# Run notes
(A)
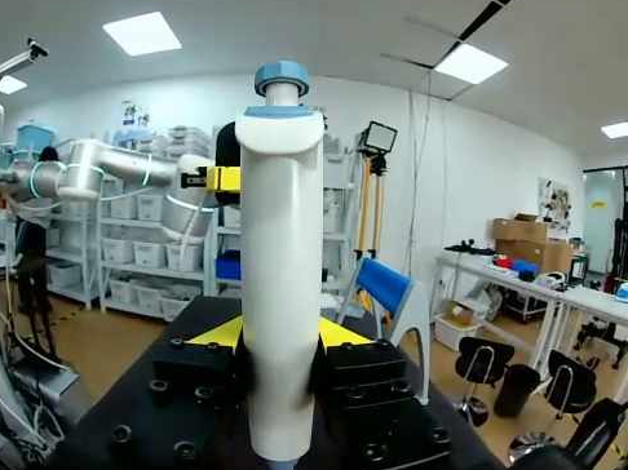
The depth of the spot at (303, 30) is 1.81 meters.
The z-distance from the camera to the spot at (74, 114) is 2.25 meters.
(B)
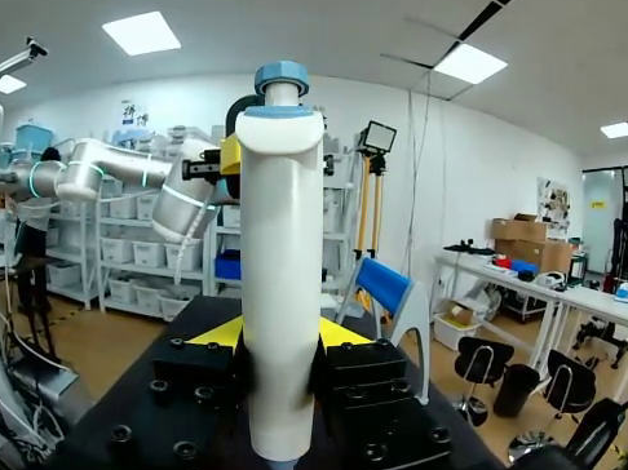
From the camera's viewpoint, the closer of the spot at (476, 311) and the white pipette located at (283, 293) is the white pipette located at (283, 293).
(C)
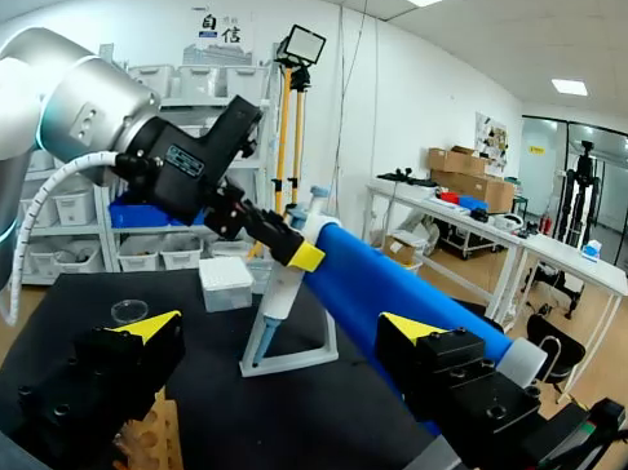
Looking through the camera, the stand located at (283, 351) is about 0.45 meters away.
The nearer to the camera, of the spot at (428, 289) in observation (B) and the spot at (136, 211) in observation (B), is the spot at (136, 211) in observation (B).
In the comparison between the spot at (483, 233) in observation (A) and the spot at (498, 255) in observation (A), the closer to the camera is the spot at (498, 255) in observation (A).
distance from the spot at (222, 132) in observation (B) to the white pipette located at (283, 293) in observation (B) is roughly 2.26 meters
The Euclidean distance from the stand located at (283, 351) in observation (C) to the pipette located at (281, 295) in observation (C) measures 0.23 meters.
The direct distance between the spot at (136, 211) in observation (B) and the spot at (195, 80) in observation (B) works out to 1.58 meters.
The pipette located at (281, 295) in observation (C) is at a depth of 0.28 meters.
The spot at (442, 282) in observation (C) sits 2.32 meters from the camera.
